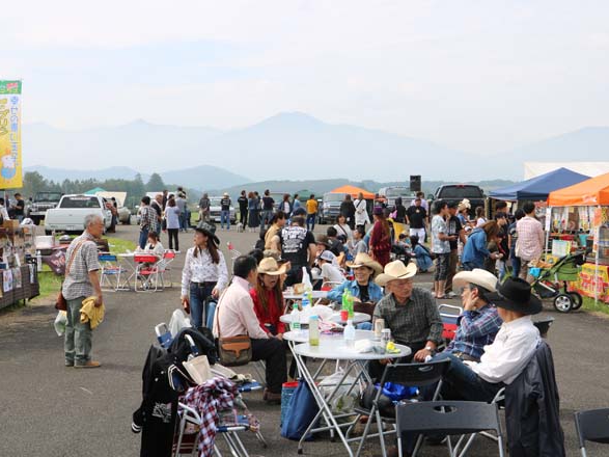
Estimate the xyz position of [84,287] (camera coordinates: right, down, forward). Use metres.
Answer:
(-2.62, 0.70, 9.07)

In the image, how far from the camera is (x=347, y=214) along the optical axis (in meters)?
26.8

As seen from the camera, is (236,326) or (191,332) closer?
(191,332)

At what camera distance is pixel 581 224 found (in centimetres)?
2135

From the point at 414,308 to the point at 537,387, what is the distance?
2.05 m

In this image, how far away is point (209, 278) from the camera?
9514 mm

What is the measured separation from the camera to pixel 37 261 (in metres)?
16.8

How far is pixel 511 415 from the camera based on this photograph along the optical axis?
16.5 ft

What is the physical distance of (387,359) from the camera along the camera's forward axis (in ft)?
21.2

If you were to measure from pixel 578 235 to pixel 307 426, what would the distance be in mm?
15306

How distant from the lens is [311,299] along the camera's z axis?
31.7 ft

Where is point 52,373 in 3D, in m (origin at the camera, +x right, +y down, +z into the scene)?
(-2.98, 1.71, 9.01)

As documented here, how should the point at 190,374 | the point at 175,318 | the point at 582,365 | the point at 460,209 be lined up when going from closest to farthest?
the point at 190,374
the point at 175,318
the point at 582,365
the point at 460,209

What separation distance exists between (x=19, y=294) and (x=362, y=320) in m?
8.46

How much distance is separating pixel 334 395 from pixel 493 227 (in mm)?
8301

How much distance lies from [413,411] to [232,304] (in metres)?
3.08

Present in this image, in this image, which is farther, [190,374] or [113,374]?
[113,374]

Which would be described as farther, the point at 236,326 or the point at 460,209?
the point at 460,209

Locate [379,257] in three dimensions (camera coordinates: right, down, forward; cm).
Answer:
(146, 56, 1482)

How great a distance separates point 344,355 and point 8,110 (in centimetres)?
1344

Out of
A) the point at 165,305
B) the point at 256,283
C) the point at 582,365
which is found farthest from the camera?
the point at 165,305

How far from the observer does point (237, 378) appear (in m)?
6.33

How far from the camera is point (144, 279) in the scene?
17.4m
